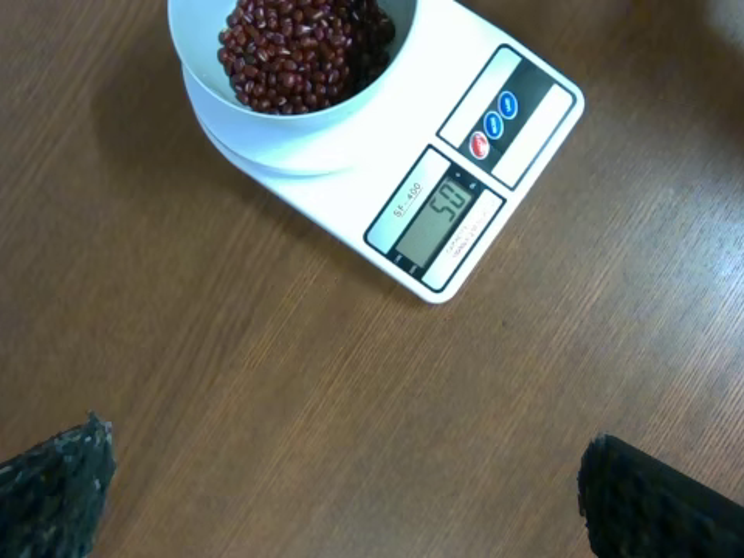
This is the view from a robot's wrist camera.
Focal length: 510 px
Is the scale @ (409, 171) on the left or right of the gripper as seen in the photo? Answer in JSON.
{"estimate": "right"}

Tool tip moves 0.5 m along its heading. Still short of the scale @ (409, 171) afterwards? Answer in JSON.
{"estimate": false}

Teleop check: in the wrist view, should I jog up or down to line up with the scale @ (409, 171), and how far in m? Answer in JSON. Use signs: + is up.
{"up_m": 0.001}

